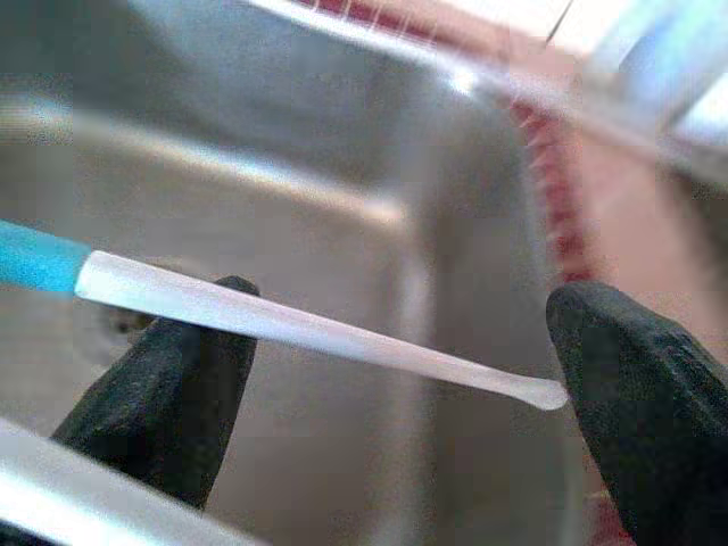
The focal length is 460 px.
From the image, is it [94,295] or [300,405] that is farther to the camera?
[300,405]

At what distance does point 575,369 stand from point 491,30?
30.5 centimetres

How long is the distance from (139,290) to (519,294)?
6.85 inches

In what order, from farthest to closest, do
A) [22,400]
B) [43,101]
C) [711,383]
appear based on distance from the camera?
[43,101] > [22,400] > [711,383]

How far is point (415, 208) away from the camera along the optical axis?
0.34m

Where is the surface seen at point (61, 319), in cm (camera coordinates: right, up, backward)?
(-18.3, -3.3, -28.6)

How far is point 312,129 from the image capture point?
1.091ft

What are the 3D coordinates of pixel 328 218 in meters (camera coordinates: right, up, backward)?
(-0.024, 0.038, -0.370)

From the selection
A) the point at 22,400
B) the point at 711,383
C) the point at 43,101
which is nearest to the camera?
the point at 711,383

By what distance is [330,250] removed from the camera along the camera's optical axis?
0.36m

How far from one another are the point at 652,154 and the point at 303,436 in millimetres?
272

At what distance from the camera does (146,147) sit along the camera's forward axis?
355mm

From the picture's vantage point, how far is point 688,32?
0.783 ft

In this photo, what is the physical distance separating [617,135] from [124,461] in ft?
0.98

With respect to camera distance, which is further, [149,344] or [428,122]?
[428,122]

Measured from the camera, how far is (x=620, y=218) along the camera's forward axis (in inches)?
9.19

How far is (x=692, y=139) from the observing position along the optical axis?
29.8cm

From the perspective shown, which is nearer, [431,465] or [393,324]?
[431,465]

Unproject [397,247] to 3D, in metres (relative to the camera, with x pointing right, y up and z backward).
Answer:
(0.030, 0.014, -0.351)

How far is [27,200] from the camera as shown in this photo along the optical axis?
1.044 feet

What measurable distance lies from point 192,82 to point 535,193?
0.24 m

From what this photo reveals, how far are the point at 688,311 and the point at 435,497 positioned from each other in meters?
0.16

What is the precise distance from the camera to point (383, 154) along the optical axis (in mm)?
330
